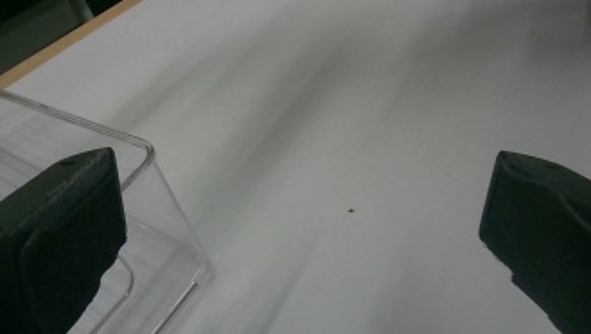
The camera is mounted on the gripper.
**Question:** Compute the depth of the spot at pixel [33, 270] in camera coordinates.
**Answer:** around 61 mm

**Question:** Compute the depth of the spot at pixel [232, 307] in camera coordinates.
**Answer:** around 171 mm

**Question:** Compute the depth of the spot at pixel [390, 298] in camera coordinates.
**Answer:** around 164 mm

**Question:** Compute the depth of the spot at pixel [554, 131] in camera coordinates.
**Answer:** around 221 mm

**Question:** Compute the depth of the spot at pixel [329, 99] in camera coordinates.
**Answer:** around 276 mm

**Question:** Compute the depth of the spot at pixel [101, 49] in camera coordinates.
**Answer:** around 415 mm

